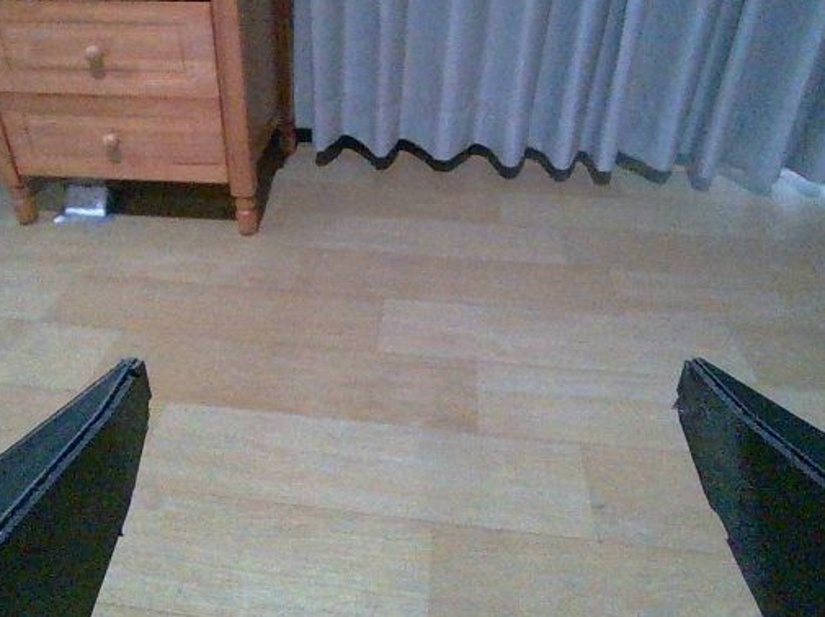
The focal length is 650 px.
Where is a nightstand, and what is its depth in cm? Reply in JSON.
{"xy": [124, 38], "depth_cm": 93.9}
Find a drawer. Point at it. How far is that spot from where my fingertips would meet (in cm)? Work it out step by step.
Where the fingertips would meet: pixel (407, 383), depth ≈ 10.0 cm
Drawer: pixel (46, 46), depth ≈ 95.6 cm
Forward = object depth - fingertip depth = 95.6 - 10.0 = 85.6 cm
Right of the fingertips ≈ -46.6 cm
Down from the fingertips ≈ -30.6 cm
Distance = √(forward² + right² + down²) = √(85.6² + (-46.6)² + (-30.6)²) = 102.2 cm
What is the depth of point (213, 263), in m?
1.077
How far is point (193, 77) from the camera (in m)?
0.957
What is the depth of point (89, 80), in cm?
97.8
